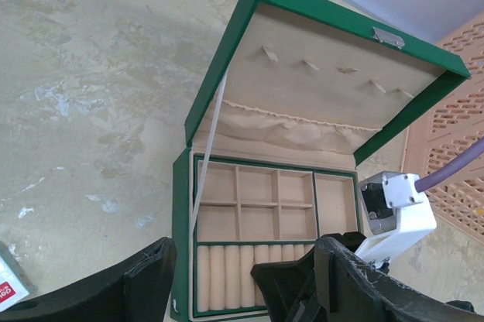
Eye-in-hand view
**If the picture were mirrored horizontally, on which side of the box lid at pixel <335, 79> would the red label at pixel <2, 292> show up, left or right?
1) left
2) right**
2)

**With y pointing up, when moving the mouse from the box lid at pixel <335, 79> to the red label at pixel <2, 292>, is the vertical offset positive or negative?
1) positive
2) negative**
2)

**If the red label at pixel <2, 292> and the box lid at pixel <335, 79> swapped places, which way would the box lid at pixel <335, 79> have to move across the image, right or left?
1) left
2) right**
1)

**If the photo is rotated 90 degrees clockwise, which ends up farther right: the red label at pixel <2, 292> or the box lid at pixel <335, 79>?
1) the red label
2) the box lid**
2)

